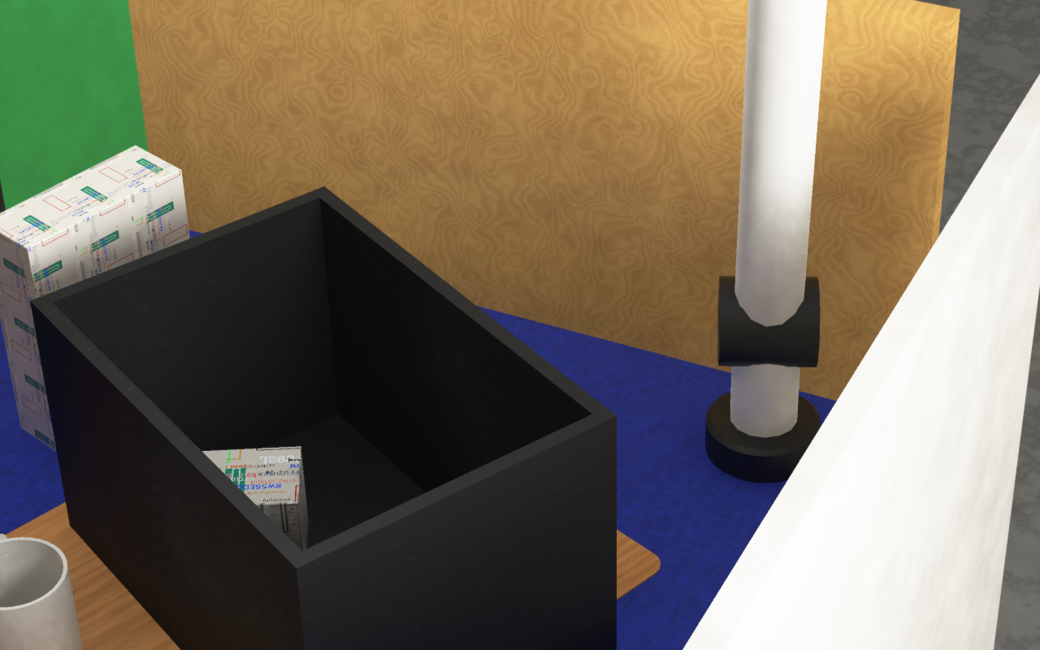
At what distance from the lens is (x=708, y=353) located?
2166 mm

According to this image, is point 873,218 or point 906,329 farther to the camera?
point 873,218

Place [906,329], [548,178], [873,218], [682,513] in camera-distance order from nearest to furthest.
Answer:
1. [906,329]
2. [682,513]
3. [873,218]
4. [548,178]

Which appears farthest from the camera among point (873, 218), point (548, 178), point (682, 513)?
point (548, 178)

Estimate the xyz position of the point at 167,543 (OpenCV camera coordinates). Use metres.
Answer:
(-0.255, 0.158, 1.696)

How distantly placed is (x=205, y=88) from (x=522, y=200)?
1.126ft

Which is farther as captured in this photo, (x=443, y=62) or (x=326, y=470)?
(x=443, y=62)

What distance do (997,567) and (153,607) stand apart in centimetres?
71.8

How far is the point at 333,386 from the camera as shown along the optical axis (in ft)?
6.464

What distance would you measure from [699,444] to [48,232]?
0.559 metres

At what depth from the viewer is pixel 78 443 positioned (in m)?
1.784

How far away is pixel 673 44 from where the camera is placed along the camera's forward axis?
6.558 ft

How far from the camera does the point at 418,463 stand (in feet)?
6.210

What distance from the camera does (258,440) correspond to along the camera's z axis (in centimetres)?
194.8

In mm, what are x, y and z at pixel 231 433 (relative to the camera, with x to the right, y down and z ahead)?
(-236, 89, 1925)

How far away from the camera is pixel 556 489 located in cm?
162.1

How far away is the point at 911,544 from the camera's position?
1643mm

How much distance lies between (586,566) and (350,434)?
351mm

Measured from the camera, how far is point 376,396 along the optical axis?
6.273 feet

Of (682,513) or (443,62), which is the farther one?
(443,62)

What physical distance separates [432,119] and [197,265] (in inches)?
16.12

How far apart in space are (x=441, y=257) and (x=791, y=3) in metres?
0.716

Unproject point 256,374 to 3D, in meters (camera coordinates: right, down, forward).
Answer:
(-0.215, 0.041, 1.911)
